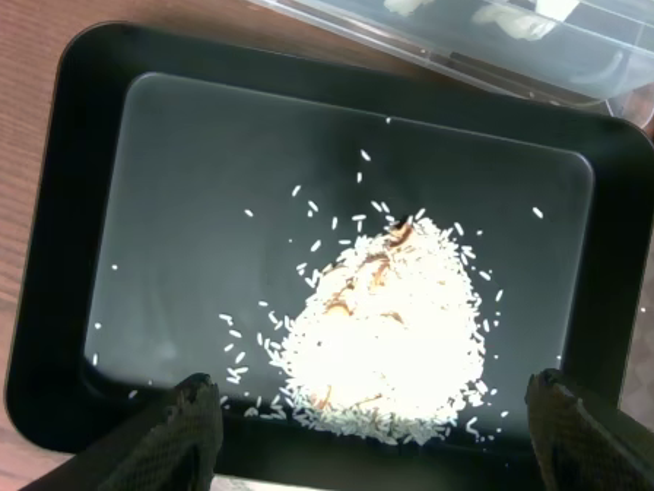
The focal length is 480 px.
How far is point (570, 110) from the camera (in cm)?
21.4
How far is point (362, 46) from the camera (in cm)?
24.3
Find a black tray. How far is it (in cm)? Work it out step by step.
Pixel: (199, 124)
Edges: (34, 227), (631, 327)
Apparent span = sqrt((631 - 34)^2 + (327 - 227)^2) = 605 px
True span ≈ 27.4 cm
Distance from the camera = focal length * true span / apparent span = 480 * 27.4 / 605 = 21.7 cm
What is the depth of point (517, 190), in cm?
25.1
